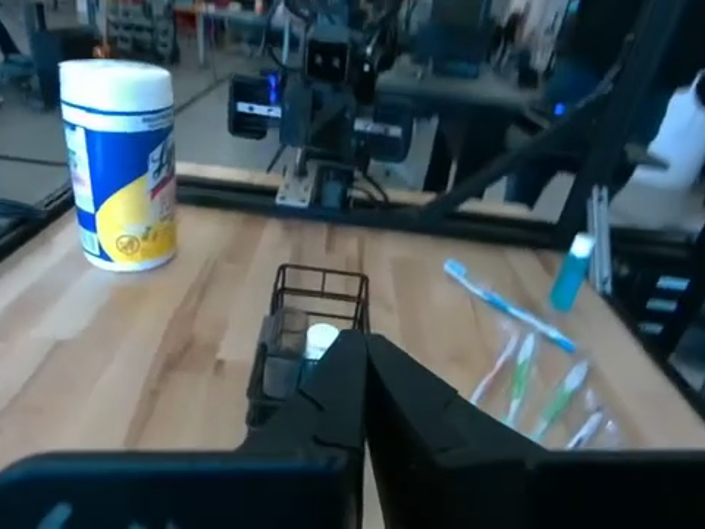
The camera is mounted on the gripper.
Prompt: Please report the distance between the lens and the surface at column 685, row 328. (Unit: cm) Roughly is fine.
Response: 81

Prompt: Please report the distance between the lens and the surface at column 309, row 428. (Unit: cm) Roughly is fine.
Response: 6

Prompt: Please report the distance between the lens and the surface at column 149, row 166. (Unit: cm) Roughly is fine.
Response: 48

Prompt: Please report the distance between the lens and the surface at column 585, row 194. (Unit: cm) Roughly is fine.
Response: 70

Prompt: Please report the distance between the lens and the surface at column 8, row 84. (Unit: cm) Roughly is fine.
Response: 387

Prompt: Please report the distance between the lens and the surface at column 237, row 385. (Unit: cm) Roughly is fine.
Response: 41

